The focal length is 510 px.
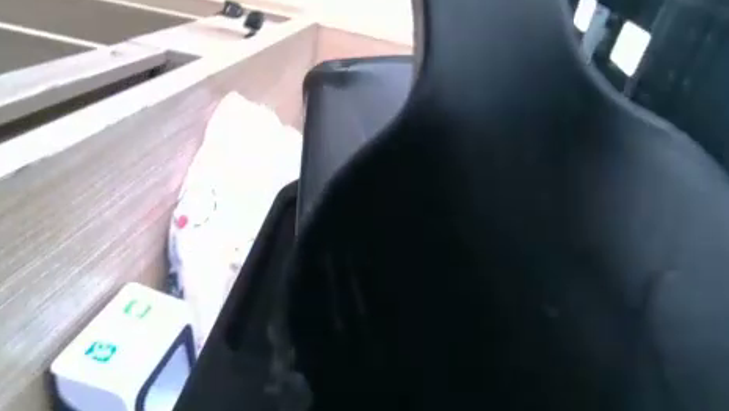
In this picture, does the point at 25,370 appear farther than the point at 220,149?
No

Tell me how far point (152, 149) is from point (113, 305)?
4.87 inches

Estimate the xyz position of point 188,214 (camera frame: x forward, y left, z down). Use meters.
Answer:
(0.444, 0.154, 0.007)

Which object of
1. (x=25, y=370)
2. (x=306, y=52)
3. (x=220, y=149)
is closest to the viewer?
(x=25, y=370)

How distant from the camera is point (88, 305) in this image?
363 millimetres

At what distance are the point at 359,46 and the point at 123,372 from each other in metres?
0.669

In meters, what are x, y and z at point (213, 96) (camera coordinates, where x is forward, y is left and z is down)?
(0.490, 0.145, -0.105)

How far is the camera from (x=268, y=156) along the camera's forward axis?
18.58 inches

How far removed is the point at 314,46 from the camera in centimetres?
86.9

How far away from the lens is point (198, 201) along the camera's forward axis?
443 mm

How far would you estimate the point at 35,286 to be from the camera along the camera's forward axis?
30.0 cm

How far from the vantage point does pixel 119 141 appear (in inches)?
13.79

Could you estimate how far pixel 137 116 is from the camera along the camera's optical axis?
365 millimetres

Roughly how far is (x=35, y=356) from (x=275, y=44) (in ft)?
1.516

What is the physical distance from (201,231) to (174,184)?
0.054 meters

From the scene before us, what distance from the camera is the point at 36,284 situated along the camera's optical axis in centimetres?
30.1

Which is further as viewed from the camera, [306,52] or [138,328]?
[306,52]

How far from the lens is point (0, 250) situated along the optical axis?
263 mm

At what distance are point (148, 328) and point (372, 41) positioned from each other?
2.086 feet

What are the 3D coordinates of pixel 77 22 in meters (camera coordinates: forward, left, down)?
(0.852, 0.486, -0.310)

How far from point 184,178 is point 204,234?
0.066m

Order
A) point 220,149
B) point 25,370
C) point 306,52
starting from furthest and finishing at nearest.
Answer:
point 306,52, point 220,149, point 25,370
